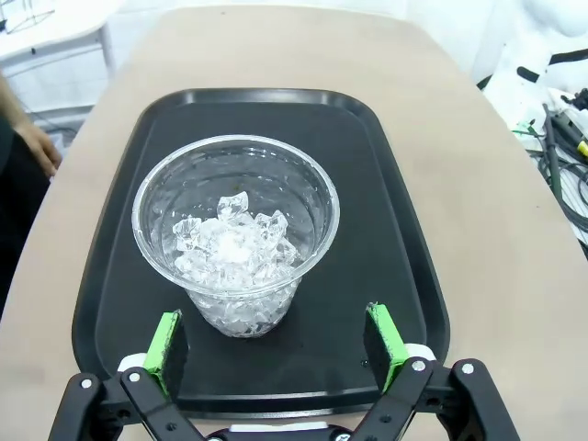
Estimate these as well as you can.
Q: Is the point at (352, 355) more than 49 centimetres from where the picture was taken? Reply YES or NO.
A: NO
Q: Do you see an iced cup anywhere? Reply YES or NO.
A: YES
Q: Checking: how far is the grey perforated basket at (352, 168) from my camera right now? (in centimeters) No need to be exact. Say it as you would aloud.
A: No grey perforated basket in view
Q: In this picture, how far from the camera is the point at (205, 252)? (in centimeters) No need to be exact. Say it as you would aloud.
A: Sixteen centimetres
